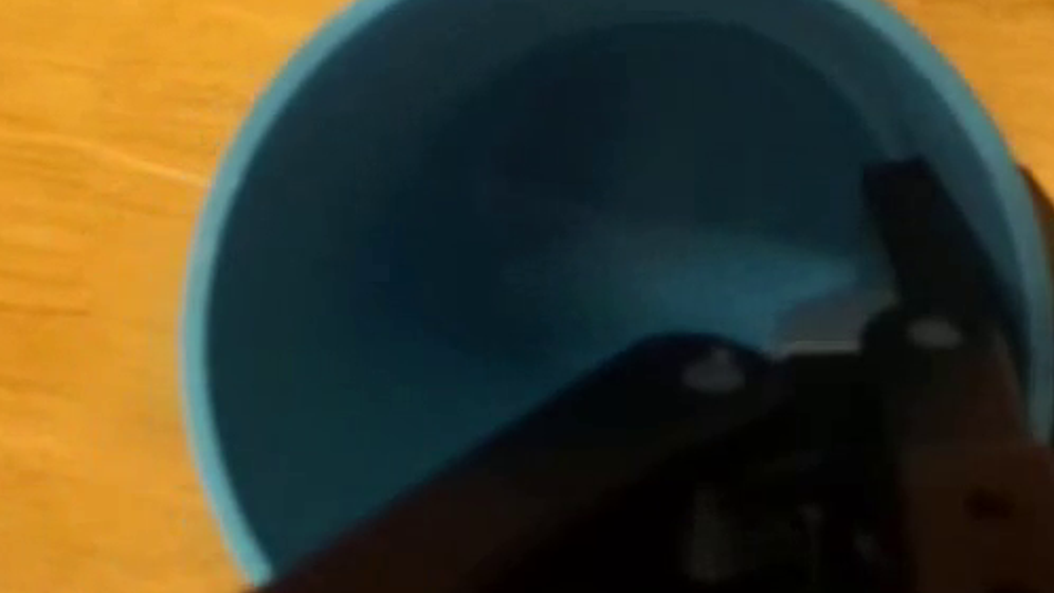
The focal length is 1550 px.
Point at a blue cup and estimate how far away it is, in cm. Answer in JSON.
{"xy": [483, 223], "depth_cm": 19.9}
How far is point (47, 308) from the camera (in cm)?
34.3
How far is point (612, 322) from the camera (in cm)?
20.6
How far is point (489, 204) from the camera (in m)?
0.199
